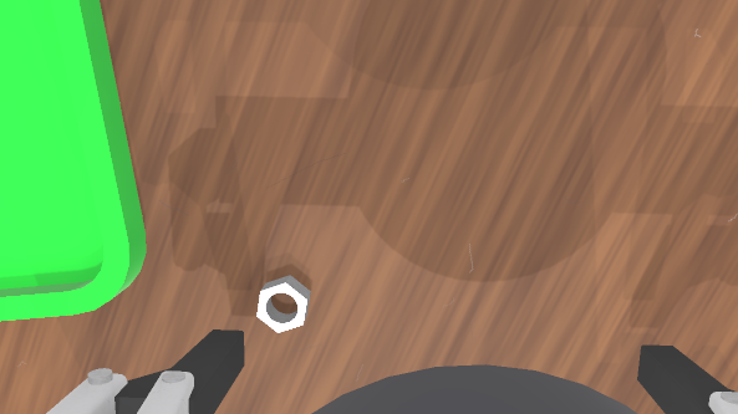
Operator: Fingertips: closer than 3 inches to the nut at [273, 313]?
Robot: Yes
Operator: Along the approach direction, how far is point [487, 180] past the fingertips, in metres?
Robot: Something like 0.015 metres.
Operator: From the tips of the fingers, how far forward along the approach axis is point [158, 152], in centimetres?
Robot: Looks like 1.4 centimetres.
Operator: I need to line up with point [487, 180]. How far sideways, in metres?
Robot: 0.013 metres to the right.
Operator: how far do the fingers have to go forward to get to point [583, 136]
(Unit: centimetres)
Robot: That'd be 1.5 centimetres.
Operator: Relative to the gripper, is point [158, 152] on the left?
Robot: Yes
